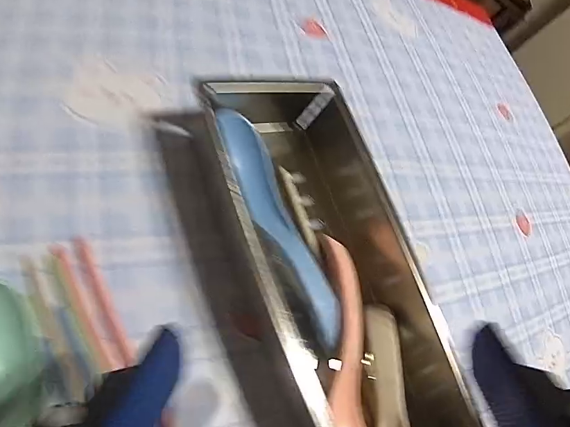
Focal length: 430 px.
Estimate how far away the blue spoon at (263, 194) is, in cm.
23.4
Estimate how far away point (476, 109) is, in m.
0.44
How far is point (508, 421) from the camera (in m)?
0.09
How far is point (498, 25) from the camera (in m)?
1.18
